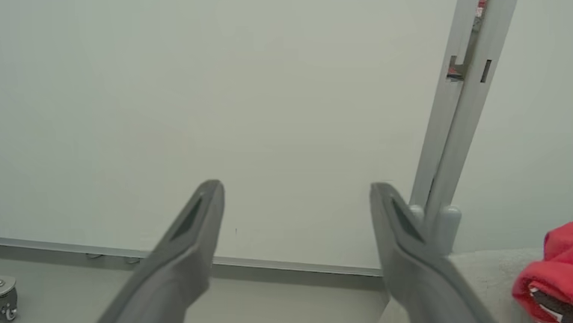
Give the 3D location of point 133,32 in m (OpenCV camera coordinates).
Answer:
(-0.244, -0.206, 0.598)

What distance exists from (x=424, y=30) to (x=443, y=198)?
12.11 inches

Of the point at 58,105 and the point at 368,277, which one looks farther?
the point at 368,277

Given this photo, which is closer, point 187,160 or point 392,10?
point 392,10

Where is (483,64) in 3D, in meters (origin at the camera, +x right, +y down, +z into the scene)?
(0.313, -0.153, 0.587)

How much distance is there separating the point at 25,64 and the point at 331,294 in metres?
0.744

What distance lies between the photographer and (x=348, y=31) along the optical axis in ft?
1.897

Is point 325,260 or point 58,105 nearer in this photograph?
point 58,105

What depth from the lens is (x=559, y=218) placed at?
690mm

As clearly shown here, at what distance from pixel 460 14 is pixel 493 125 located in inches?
7.68

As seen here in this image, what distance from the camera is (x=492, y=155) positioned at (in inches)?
25.54

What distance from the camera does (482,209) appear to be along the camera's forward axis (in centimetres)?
69.6

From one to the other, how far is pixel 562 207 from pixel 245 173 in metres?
0.607

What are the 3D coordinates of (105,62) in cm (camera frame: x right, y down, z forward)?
(-30.2, -16.6, 62.2)

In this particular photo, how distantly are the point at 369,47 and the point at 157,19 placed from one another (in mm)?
335

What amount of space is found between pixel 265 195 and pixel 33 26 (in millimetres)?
484

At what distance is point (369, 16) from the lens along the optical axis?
1.865ft

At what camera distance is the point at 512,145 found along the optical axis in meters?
0.639

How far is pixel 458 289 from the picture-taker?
0.070 meters

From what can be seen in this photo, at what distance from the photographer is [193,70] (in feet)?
2.026

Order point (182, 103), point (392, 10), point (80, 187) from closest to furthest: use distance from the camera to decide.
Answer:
1. point (392, 10)
2. point (182, 103)
3. point (80, 187)

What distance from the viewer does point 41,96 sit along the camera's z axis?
65.3 centimetres

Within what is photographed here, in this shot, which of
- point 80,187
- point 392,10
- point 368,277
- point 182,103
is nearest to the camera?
point 392,10
